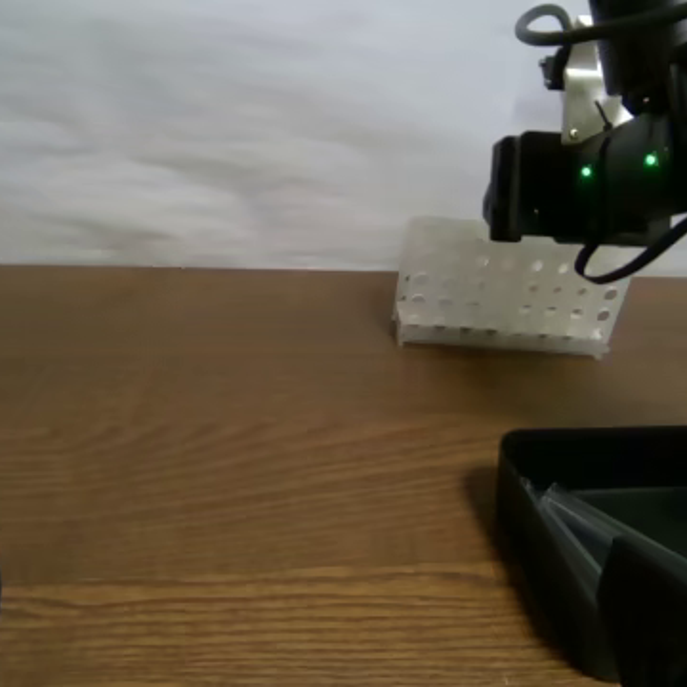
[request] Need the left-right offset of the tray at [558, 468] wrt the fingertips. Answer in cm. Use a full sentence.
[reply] Centering the tool tip on the tray calls for a sideways translation of 15.2cm to the right.
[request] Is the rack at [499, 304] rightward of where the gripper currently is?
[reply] yes
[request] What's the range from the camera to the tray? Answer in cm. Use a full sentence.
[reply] Along the camera's viewing axis, the tray is 37.1cm out.
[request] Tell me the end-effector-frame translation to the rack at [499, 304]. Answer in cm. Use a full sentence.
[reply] In the end effector's frame, the offset from the fingertips to the rack at [499, 304] is 15.6cm to the right, 12.1cm down and 40.4cm forward.
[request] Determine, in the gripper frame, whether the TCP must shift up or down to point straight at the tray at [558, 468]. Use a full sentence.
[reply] In gripper coordinates, the vertical direction toward the tray at [558, 468] is down.
